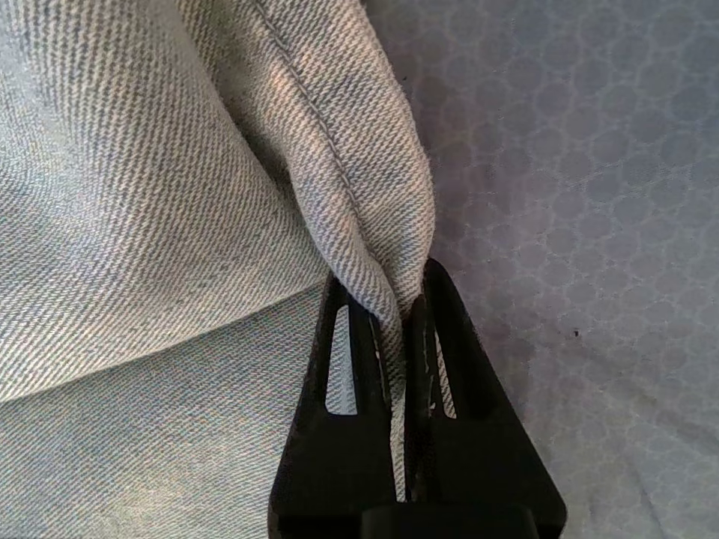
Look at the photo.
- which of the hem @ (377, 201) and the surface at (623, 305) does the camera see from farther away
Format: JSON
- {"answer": "surface at (623, 305)"}
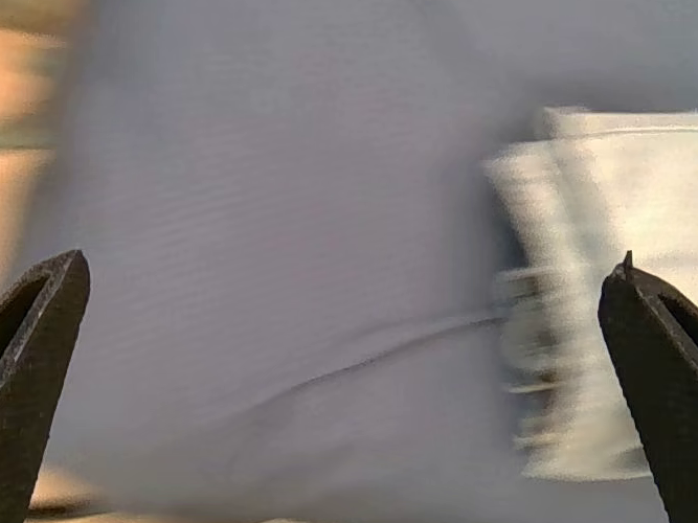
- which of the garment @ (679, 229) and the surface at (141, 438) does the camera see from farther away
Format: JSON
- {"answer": "garment @ (679, 229)"}
